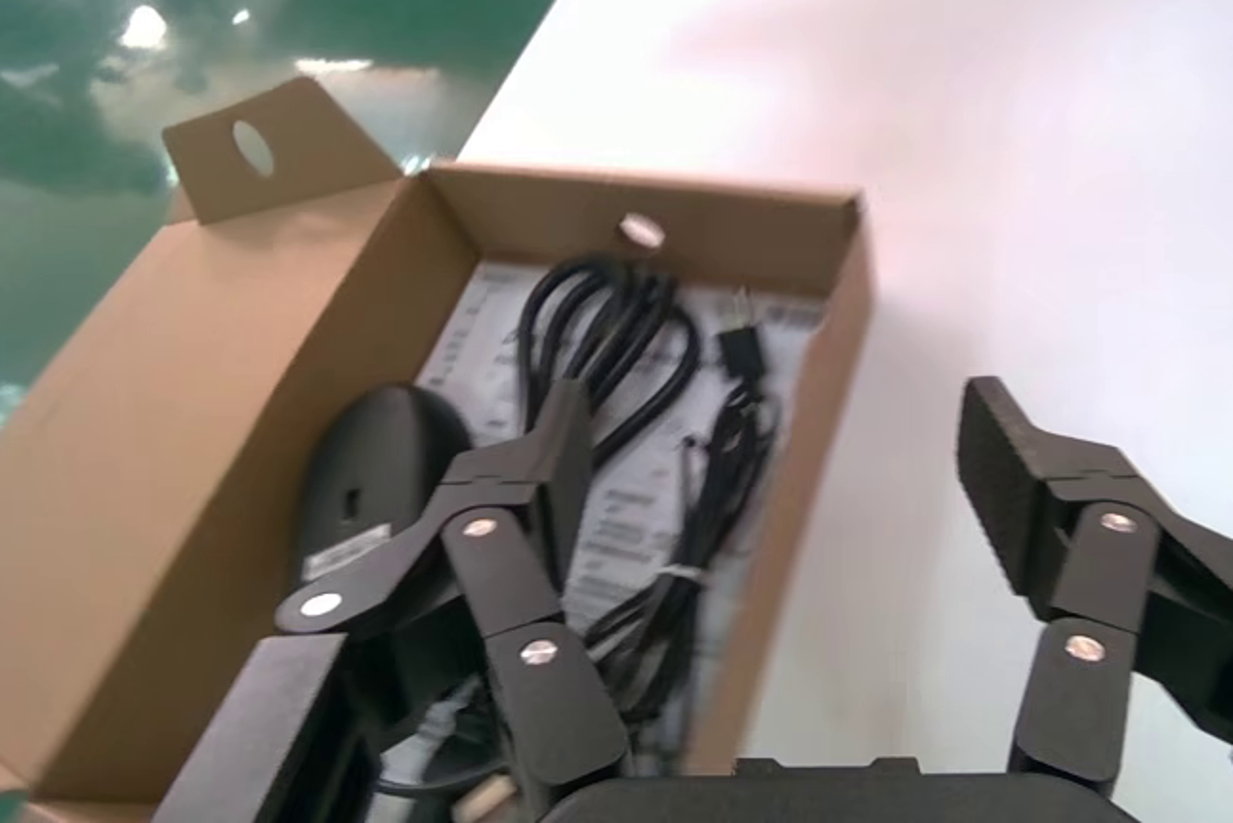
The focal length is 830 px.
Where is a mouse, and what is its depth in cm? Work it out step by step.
Pixel: (375, 461)
Edges: (292, 584), (431, 392)
Span in the image = √((431 − 292)² + (584 − 392)²) = 237 px
Physical span ≈ 8.0 cm
Depth = focal length × physical span / span in the image = 830 × 8.0 / 237 = 28.0 cm
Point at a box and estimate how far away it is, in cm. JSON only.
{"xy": [136, 480], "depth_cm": 30.1}
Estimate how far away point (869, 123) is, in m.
0.363
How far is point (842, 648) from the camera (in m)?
0.245
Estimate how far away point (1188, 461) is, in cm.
25.0
